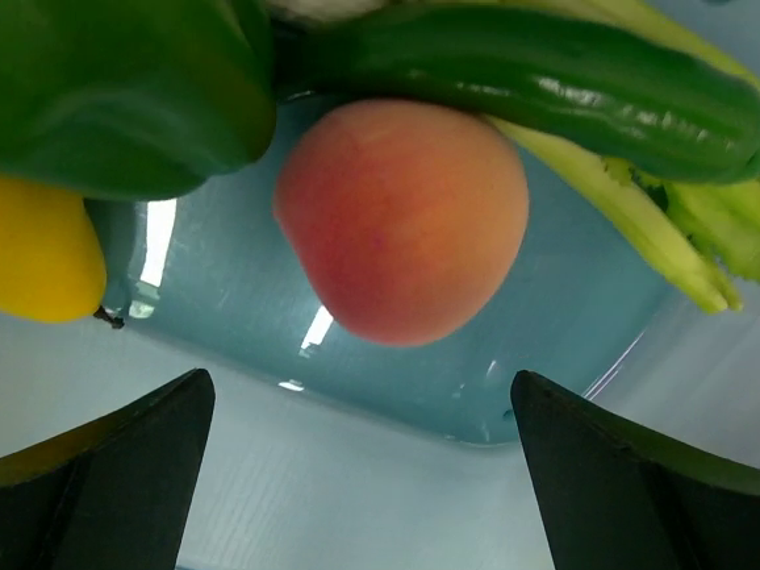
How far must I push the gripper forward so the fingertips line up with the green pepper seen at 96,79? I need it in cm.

1.3 cm

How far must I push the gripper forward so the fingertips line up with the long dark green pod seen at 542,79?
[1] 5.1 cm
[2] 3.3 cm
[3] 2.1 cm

1

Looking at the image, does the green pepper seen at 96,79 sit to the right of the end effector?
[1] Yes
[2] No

2

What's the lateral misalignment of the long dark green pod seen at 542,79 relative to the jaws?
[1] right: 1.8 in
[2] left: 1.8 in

1

